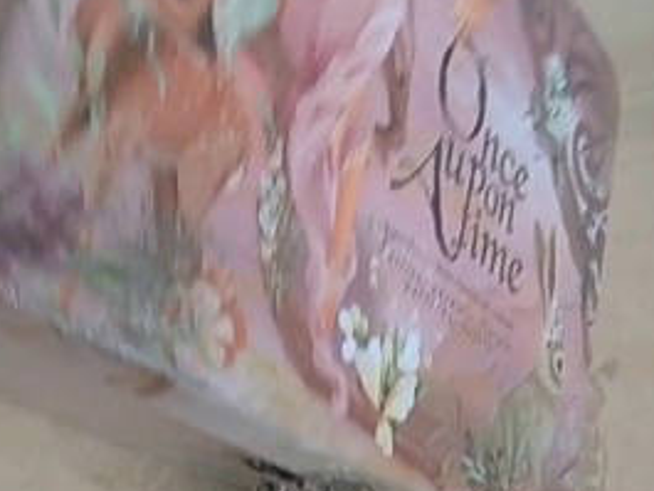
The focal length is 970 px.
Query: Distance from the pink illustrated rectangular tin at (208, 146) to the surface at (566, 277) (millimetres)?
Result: 171 mm
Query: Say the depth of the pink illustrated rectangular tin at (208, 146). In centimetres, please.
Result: 18.1 cm
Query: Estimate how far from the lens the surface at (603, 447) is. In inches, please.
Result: 22.8 in
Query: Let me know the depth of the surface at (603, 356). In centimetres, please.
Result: 58.6 cm
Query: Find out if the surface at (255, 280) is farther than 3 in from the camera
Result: yes
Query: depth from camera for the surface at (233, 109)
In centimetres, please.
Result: 18.8 cm
